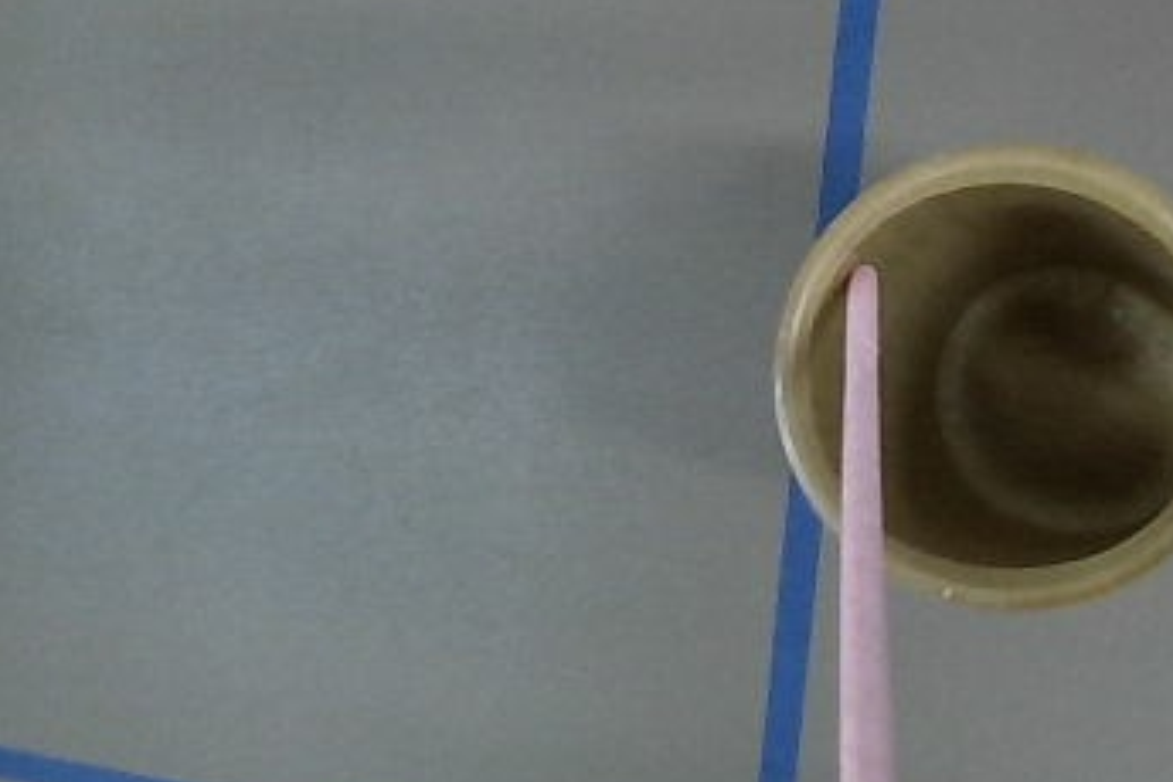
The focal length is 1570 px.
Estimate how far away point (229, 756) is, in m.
0.46
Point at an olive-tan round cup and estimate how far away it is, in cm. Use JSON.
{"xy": [1065, 324], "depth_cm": 37.9}
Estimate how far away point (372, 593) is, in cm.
44.6
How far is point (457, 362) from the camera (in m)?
0.44
